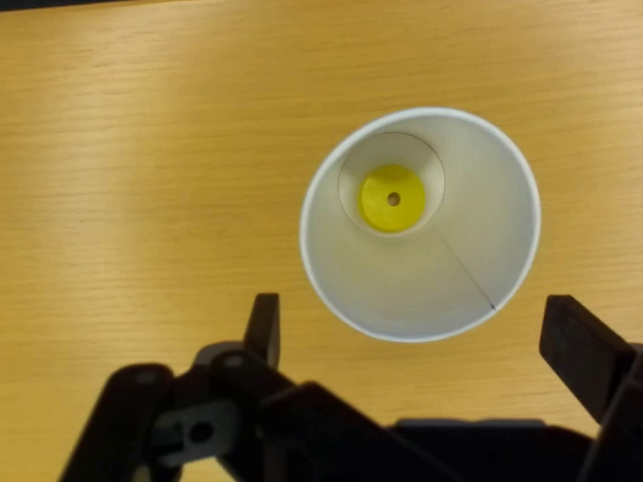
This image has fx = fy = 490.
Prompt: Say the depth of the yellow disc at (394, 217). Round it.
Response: 28 centimetres, roughly.

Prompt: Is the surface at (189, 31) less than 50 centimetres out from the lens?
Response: yes

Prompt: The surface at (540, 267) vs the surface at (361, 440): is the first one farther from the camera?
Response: yes

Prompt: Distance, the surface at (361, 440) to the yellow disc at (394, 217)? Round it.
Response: Close to 21 centimetres.

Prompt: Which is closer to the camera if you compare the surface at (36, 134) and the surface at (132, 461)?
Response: The surface at (132, 461), by the look of it.

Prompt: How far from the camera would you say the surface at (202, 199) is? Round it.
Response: Looks like 29 centimetres.

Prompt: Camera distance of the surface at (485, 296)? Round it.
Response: The depth is 19 centimetres.

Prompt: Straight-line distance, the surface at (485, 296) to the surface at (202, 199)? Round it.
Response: About 17 centimetres, straight-line.

